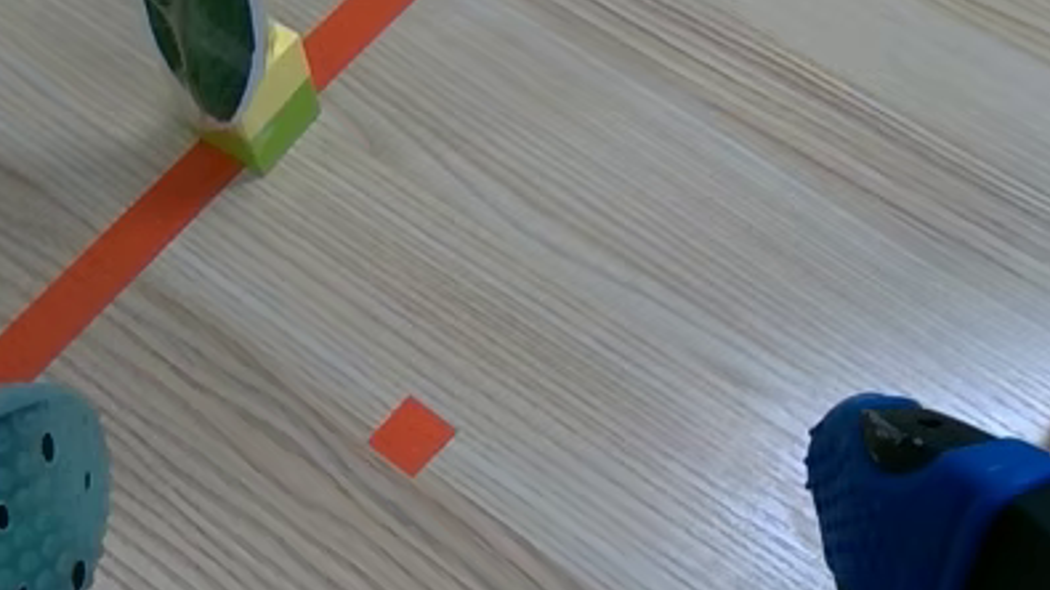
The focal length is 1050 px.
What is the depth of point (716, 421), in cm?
31.9
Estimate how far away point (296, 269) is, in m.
0.34
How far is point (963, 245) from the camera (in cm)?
34.4
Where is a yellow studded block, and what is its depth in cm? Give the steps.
Position in the image: (283, 110)
Opposite edges: (239, 158), (304, 55)
Span in the image = sqrt((304 - 239)**2 + (158 - 55)**2) = 122 px
Physical span ~ 4.0 cm
Distance from the camera = focal length * physical span / span in the image = 1050 * 4.0 / 122 = 34.4 cm
